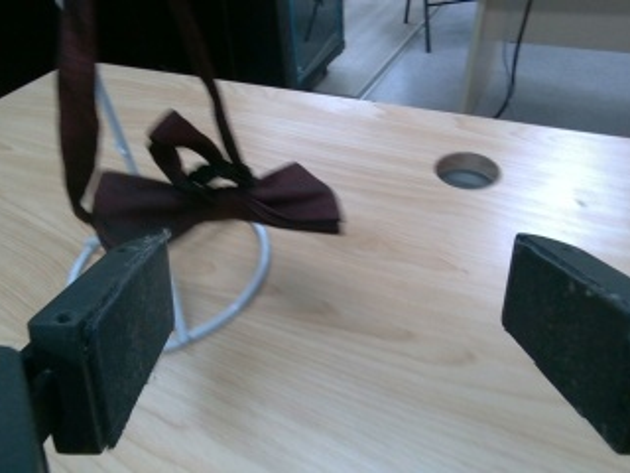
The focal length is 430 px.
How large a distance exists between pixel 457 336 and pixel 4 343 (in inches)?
10.48

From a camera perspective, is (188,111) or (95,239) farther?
(188,111)

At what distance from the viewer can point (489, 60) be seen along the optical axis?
1539mm

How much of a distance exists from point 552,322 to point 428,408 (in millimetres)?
141

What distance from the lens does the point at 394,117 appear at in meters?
0.405

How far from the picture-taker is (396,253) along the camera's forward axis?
0.280 meters

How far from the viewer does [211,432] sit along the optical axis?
0.207 metres

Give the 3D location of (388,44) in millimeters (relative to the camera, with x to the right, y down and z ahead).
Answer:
(369, -961, 2144)

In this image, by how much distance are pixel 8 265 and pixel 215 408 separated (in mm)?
204

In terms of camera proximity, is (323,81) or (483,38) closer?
(483,38)

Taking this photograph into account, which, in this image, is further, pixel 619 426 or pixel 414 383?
pixel 414 383

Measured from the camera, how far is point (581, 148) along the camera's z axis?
0.345m

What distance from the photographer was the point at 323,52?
6.224ft

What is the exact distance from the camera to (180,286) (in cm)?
27.6

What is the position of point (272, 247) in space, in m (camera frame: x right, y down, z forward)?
(-0.029, 0.007, 0.294)

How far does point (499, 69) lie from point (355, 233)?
1676 millimetres

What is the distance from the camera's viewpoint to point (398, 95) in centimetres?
174.9

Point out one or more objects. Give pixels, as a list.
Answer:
- bow tie (223, 198)
